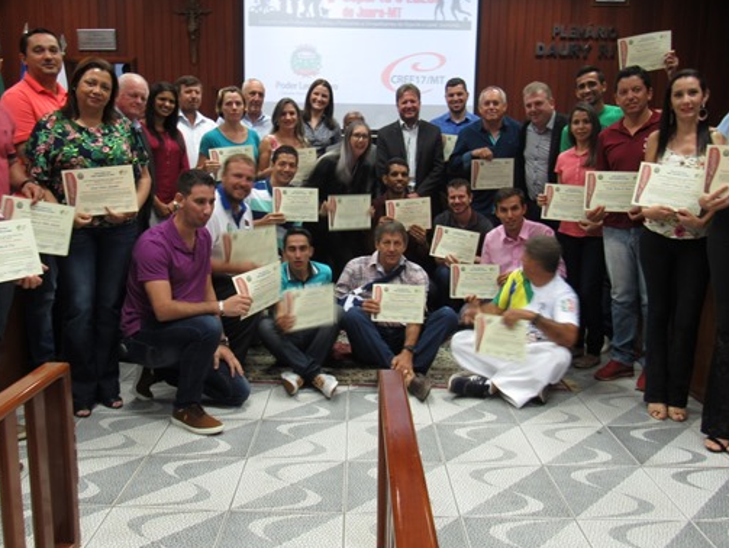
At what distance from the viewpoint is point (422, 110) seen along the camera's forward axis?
656cm

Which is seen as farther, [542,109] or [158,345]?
[542,109]

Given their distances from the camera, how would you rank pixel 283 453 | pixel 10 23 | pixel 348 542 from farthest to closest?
pixel 10 23
pixel 283 453
pixel 348 542

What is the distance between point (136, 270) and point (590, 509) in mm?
2047

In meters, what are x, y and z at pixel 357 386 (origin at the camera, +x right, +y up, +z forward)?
(-0.04, -0.58, 3.60)

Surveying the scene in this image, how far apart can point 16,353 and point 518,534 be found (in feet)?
7.34

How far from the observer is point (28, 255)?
7.68ft

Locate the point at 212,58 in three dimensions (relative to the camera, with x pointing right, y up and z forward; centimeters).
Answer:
(-145, 205, 649)

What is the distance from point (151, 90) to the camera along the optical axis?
11.7 feet

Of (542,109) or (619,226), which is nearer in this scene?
(619,226)

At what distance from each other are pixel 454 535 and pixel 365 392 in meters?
1.36

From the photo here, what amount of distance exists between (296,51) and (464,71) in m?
1.60

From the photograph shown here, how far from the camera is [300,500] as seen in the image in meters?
2.40

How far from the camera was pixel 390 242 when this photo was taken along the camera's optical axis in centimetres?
372

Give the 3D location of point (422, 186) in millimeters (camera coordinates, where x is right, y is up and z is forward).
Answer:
(373, 565, 4422)

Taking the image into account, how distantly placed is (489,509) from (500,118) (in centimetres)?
268

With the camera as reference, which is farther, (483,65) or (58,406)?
(483,65)

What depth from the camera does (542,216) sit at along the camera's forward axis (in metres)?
3.80

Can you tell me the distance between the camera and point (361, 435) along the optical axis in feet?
9.76

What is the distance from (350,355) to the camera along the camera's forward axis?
4.06m

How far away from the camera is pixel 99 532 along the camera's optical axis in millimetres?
2169

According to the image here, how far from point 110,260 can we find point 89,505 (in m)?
1.13

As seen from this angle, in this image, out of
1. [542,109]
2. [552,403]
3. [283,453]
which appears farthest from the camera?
[542,109]
